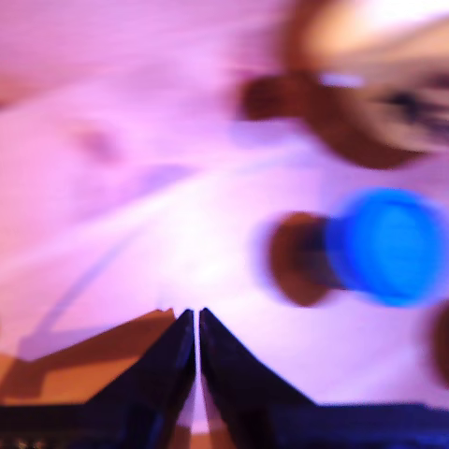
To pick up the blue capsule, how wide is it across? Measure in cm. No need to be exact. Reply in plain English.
I'd estimate 4 cm.
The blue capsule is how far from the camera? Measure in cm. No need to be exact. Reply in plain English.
The blue capsule sits about 13 cm away.
